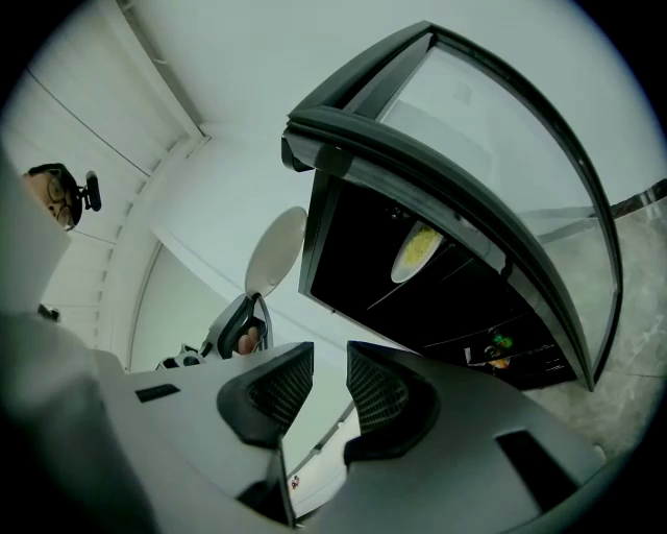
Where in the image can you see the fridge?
[447,301]

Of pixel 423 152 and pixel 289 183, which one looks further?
pixel 289 183

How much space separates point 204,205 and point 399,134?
135.5 cm

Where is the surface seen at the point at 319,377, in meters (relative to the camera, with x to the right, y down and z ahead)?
(-0.081, 0.706, 0.866)

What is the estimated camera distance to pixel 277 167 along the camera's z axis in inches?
37.59

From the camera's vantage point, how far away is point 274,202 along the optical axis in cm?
91.2

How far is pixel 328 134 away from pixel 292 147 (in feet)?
0.174

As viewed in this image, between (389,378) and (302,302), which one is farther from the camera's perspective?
(302,302)

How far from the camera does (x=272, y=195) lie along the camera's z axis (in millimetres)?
921

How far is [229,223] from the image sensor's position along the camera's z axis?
0.903 meters

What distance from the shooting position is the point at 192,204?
0.945 metres

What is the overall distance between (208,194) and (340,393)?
1683mm

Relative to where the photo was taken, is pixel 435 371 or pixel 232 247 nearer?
pixel 435 371

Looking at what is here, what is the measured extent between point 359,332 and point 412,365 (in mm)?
801

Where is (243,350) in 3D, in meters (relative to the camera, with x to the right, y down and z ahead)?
(-0.097, 0.094, 0.146)

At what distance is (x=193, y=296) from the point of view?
0.959 m

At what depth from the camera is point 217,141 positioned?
105.1 cm

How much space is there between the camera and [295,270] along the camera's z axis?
848mm
